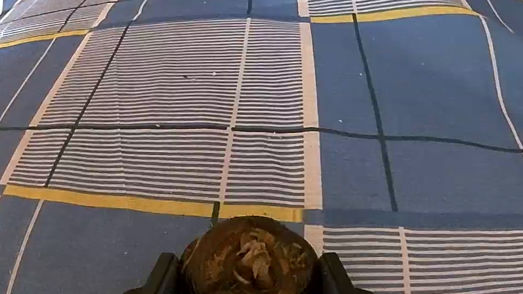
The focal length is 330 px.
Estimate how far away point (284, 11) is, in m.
0.23
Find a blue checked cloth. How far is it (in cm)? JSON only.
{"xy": [415, 108], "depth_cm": 16.9}
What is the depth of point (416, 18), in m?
0.19
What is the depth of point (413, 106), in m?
0.17
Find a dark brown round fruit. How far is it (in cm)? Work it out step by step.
Position in the image: (250, 276)
Edges: (182, 288), (317, 274)
Apparent size = √((317 - 182)² + (288 - 274)²) = 136 px
Actual size ≈ 4.4 cm
Distance = focal length · actual size / apparent size = 330 · 4.4 / 136 = 10.7 cm
